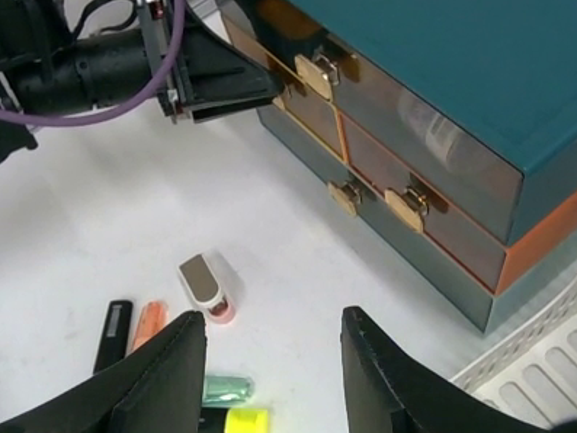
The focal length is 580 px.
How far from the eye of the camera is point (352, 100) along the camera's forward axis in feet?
1.305

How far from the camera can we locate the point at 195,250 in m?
0.571

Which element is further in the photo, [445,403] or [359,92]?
[359,92]

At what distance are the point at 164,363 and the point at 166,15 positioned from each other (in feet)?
1.298

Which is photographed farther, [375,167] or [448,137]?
[375,167]

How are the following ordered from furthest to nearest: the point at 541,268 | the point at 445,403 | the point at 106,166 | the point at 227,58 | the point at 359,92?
the point at 106,166, the point at 227,58, the point at 541,268, the point at 359,92, the point at 445,403

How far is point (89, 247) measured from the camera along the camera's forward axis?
60.1cm

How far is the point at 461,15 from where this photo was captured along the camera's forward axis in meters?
0.341

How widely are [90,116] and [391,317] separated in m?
0.293

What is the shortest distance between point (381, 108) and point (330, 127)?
99 millimetres

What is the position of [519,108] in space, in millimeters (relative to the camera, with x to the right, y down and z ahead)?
(119, -56, 297)

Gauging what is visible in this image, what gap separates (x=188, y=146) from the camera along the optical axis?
646mm

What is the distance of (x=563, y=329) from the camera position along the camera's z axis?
17.85 inches

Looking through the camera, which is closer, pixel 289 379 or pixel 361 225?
pixel 289 379

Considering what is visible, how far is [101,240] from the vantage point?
60.3cm

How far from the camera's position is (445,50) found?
0.328 meters

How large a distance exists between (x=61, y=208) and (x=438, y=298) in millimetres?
415

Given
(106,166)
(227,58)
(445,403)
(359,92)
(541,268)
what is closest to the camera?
(445,403)

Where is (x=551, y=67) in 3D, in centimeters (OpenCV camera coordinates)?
(14.0, -7.9, 30.7)

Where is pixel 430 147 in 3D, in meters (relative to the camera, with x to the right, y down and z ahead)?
(0.085, -0.041, 0.345)

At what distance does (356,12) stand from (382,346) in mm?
293

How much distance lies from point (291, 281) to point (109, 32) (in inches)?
10.20

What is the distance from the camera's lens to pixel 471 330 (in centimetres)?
47.2
